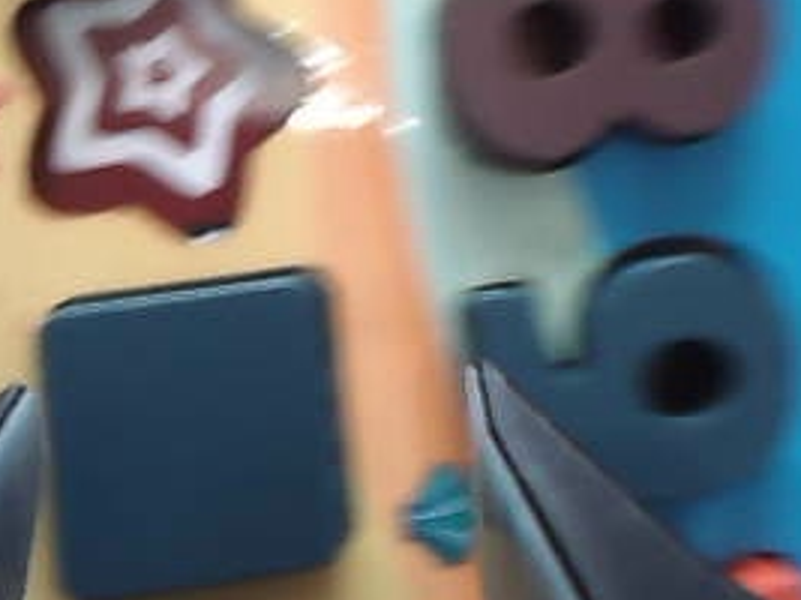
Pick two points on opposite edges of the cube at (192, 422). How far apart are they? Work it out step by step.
True size ≈ 3.2 cm
Edges: (174, 287), (215, 587)
Size in the image = √((215 − 174)² + (587 − 287)²) = 303 px
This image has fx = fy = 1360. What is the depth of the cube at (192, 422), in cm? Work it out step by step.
Depth = focal length × true size / size in the image = 1360 × 3.2 / 303 = 14.4 cm
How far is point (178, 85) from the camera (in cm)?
16.0
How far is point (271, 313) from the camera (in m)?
0.145
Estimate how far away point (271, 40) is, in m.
0.161
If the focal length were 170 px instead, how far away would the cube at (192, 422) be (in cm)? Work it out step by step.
Depth = focal length × true size / size in the image = 170 × 3.2 / 303 = 1.8 cm
